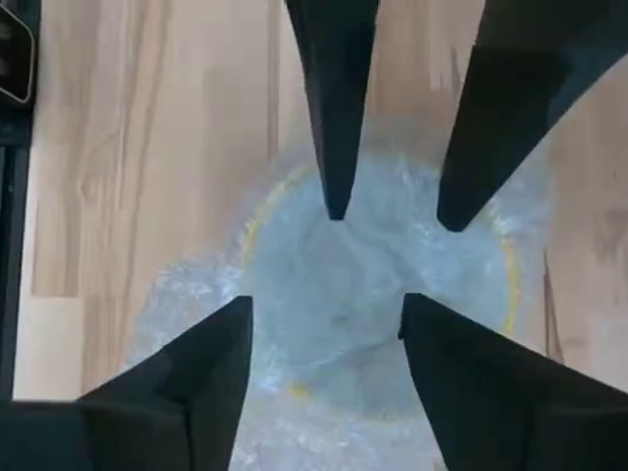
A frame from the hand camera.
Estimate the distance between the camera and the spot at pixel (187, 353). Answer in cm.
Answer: 7.0 centimeters
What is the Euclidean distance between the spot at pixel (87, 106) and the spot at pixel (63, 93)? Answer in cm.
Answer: 1.6 centimeters
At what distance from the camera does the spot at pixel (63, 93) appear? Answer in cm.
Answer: 23.5 centimeters
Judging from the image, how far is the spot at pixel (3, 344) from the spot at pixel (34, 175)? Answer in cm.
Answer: 9.5 centimeters
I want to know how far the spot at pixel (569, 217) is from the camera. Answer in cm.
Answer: 25.1 centimeters
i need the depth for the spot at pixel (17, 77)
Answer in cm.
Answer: 21.3 centimeters
